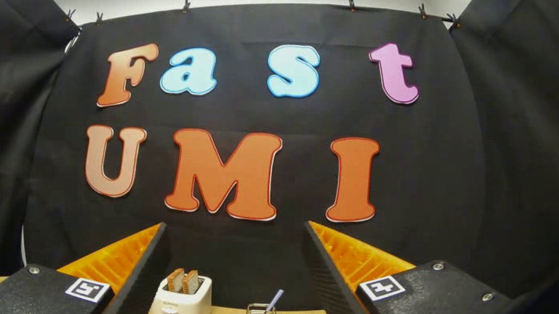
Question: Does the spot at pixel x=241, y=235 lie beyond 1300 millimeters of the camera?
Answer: no

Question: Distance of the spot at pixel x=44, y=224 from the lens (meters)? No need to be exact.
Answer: ~0.70 meters

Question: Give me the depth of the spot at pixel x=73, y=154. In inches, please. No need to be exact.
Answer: ~30 inches

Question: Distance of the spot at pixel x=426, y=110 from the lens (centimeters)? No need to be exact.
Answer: ~78 centimeters

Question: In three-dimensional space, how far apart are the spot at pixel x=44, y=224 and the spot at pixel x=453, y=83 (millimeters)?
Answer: ~1716 millimeters

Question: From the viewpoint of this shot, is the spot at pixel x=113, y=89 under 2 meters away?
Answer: yes

